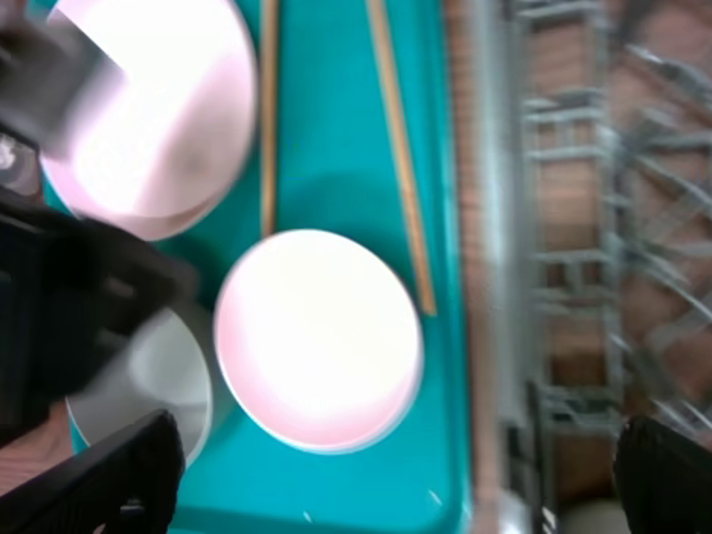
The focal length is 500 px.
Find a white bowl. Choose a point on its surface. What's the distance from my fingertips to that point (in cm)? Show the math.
Where the fingertips would meet: pixel (395, 439), depth ≈ 9.5 cm
White bowl: pixel (317, 339), depth ≈ 30.3 cm
Ahead = object depth - fingertip depth = 30.3 - 9.5 = 20.8 cm
Right of the fingertips ≈ -4.8 cm
Down from the fingertips ≈ 1.5 cm
Straight-line distance = sqrt(ahead^2 + right^2 + down^2) = sqrt(20.8^2 + (-4.8)^2 + 1.5^2) = 21.4 cm
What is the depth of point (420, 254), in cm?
28.7
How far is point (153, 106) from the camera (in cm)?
34.2
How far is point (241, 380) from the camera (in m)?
0.29
